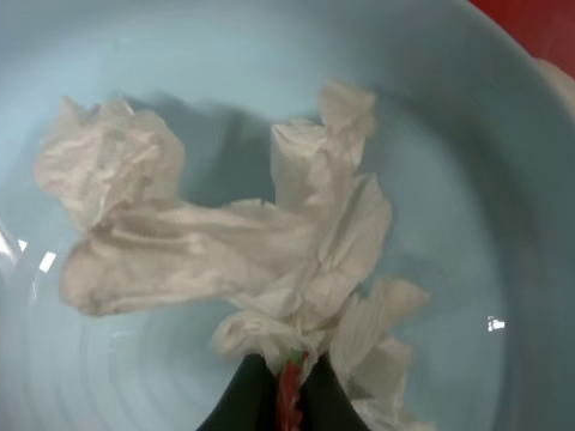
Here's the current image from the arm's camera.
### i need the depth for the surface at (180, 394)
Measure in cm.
10.1 cm

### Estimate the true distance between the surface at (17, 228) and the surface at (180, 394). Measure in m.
0.058 m

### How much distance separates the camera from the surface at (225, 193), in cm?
9.8 cm

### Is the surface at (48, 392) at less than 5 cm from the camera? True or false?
False

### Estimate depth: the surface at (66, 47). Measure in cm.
8.5 cm

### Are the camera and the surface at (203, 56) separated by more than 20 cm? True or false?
False

